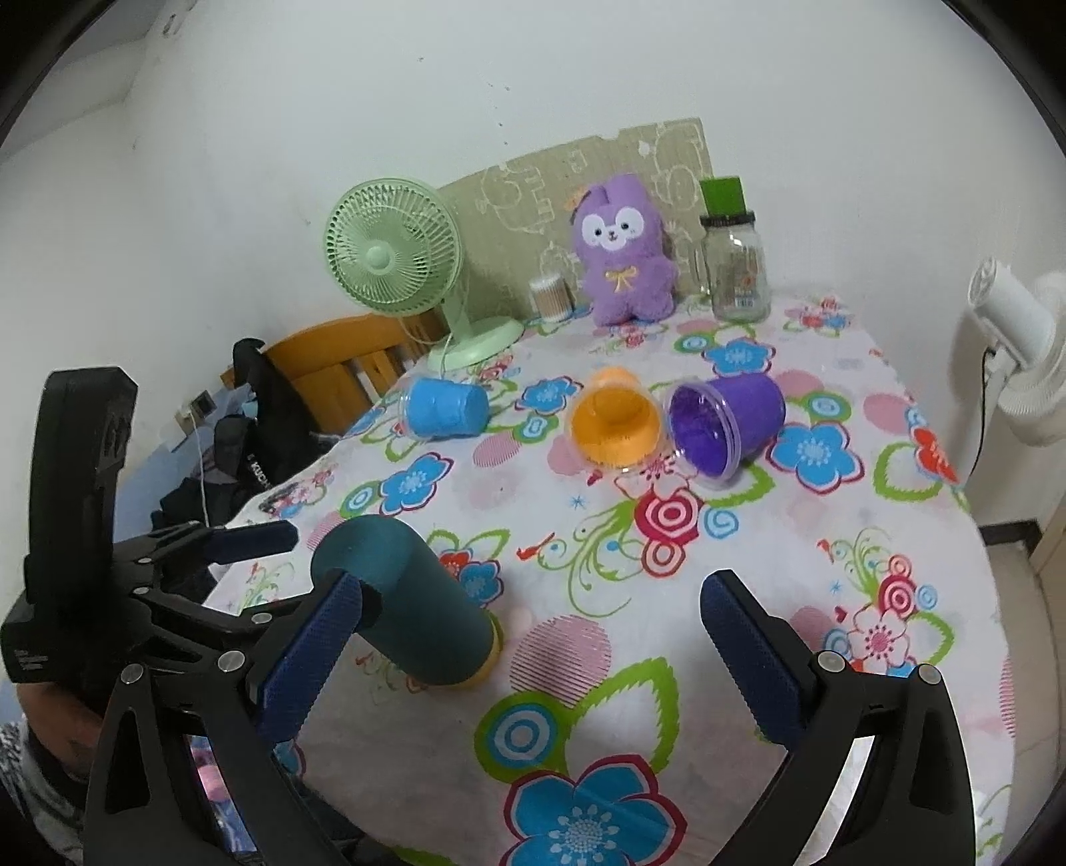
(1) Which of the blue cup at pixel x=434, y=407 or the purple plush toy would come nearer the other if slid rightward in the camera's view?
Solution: The blue cup.
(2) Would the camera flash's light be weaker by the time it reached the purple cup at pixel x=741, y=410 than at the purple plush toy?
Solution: No.
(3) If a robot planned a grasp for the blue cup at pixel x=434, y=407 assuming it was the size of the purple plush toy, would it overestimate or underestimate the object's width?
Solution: Overestimate.
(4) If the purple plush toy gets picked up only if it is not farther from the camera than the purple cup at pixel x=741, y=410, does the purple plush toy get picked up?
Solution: No.
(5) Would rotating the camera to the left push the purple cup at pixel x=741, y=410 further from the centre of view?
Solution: Yes.
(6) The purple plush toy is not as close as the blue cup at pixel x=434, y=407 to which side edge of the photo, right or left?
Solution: Left.
